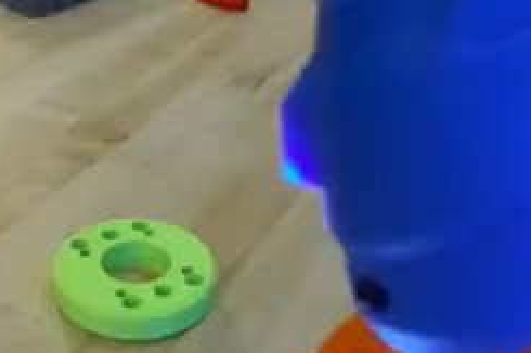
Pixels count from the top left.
A gripper closing on the lime-green disc needs an opening of about 9 cm.
